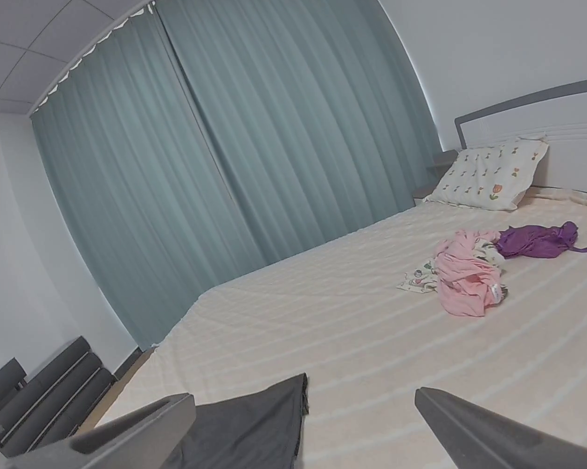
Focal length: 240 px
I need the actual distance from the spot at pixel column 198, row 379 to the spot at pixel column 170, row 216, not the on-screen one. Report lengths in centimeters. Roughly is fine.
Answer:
About 156 centimeters.
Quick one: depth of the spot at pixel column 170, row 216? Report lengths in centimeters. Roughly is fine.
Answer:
I'd say 187 centimeters.
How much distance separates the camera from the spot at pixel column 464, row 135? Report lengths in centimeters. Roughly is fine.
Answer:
It's about 131 centimeters away.
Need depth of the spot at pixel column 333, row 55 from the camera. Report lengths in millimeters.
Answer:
The depth is 1581 millimeters.
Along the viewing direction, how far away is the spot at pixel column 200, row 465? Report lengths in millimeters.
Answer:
Approximately 306 millimeters.
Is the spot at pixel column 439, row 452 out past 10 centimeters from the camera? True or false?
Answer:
true
